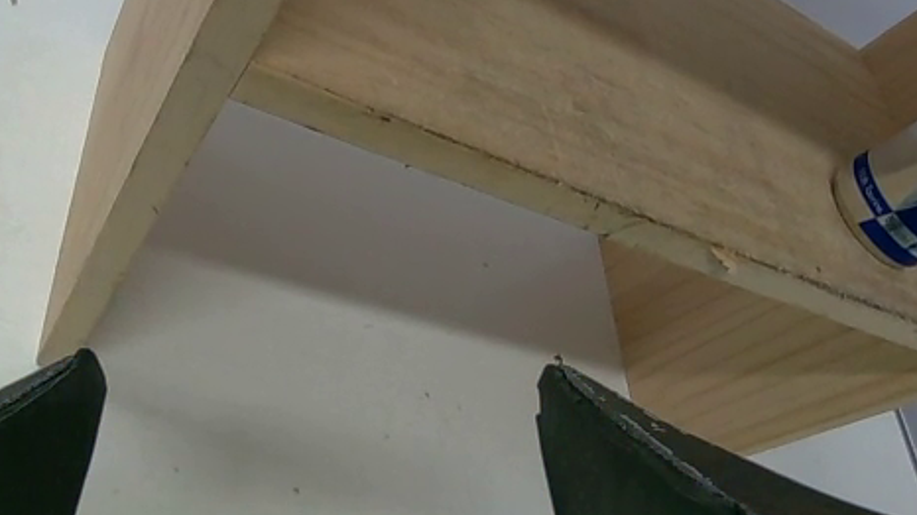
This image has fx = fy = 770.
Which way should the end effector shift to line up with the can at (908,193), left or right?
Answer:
Right
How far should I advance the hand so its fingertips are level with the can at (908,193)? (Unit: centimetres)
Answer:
14.2 centimetres
